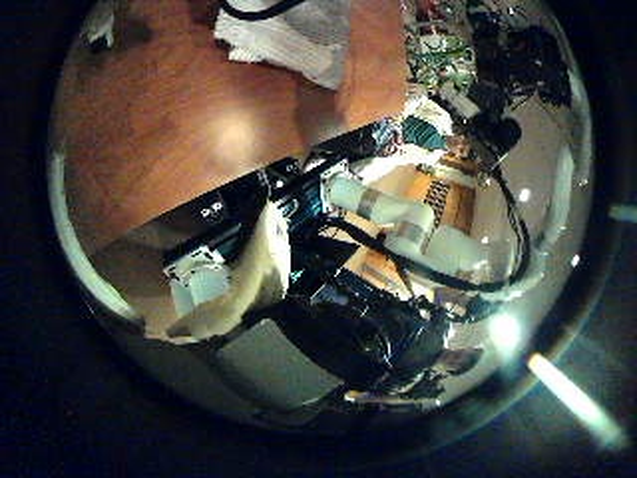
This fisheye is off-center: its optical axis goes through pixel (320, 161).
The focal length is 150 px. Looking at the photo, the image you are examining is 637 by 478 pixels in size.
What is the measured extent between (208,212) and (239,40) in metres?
0.334

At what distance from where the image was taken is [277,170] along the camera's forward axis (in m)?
0.440

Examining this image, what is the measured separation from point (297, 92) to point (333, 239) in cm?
46.2

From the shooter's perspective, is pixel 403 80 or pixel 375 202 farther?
pixel 403 80

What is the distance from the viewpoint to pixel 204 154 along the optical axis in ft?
0.575

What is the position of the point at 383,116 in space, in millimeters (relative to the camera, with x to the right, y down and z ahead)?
(238, -171, 537)

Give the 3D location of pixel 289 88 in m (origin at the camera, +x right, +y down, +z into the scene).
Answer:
(-0.054, -0.127, 0.245)

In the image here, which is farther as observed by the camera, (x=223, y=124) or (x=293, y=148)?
(x=293, y=148)

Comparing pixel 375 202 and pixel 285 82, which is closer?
pixel 285 82

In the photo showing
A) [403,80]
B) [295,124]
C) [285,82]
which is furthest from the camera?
[403,80]

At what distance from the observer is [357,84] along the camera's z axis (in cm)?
37.3

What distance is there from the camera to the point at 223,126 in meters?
0.187

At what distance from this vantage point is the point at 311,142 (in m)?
0.316

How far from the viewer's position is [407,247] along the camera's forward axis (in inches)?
10.71

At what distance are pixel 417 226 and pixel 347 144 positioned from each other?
0.633 meters

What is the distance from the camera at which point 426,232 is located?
0.922ft

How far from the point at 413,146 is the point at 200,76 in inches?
51.07

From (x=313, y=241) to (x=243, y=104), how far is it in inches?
19.34

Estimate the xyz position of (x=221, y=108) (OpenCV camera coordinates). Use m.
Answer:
(-0.136, -0.073, 0.177)

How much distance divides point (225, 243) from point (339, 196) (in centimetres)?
33.1

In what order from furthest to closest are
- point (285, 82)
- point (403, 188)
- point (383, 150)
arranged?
1. point (403, 188)
2. point (383, 150)
3. point (285, 82)

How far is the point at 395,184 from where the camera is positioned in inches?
153.11

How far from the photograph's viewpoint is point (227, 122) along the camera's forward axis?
0.622 ft
